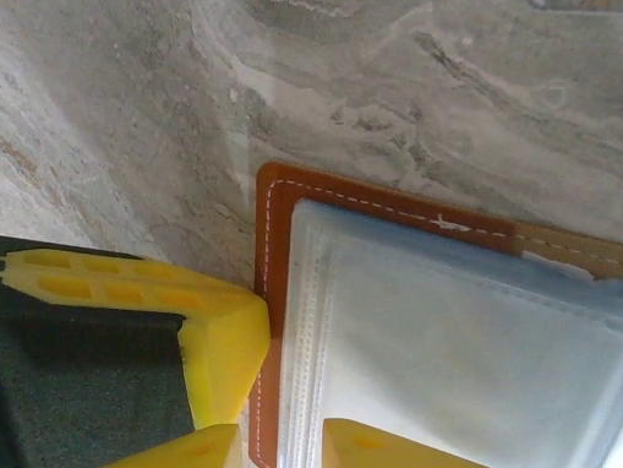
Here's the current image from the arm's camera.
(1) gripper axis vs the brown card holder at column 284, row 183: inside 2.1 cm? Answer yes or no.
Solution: No.
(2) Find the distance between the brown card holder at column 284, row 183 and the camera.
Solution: Roughly 11.2 cm.
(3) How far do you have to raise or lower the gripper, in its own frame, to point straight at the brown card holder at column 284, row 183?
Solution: Up by 4.1 cm.
